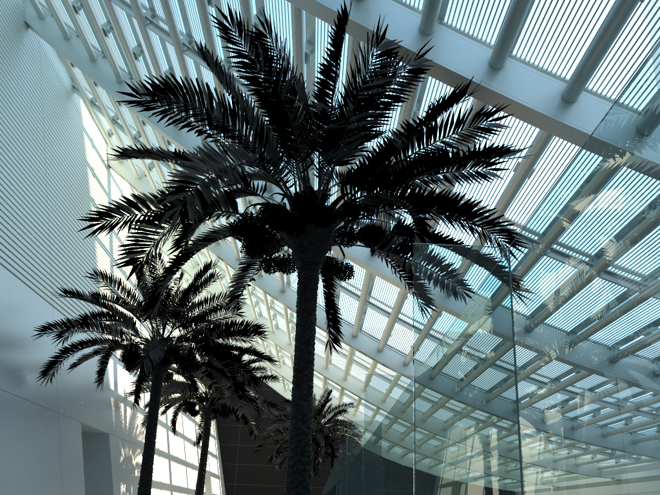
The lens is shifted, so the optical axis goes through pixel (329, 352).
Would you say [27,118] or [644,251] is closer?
[644,251]

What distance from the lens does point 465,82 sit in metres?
6.81

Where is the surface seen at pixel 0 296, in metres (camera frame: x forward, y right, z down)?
(10.63, -6.24, -1.06)

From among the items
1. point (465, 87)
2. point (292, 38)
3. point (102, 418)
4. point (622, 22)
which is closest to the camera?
point (465, 87)

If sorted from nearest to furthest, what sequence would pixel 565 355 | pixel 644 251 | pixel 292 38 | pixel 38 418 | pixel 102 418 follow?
pixel 644 251
pixel 565 355
pixel 292 38
pixel 38 418
pixel 102 418

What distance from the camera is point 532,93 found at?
22.0 ft

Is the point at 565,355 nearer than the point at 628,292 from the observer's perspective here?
No

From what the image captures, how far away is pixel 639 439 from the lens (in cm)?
169

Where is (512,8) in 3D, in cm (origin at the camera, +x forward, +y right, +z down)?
(603, 196, -369)

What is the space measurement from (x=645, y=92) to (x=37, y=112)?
15.8 m

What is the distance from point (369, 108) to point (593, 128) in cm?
286

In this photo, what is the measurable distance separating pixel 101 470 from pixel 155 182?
32.3ft

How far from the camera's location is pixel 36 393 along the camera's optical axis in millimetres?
11449

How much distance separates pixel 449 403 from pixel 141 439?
17.4 metres

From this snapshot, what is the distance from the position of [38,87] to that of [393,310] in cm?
1081

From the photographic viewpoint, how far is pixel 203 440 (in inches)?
685

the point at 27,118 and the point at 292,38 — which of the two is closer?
the point at 292,38

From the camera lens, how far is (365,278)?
14119 millimetres

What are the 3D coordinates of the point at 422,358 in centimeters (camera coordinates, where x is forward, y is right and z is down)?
(278, 46, 3)

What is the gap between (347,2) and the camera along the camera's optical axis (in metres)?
7.00

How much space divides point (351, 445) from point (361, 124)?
14.7 feet

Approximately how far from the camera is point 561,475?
2.21 metres

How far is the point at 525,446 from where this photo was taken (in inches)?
102
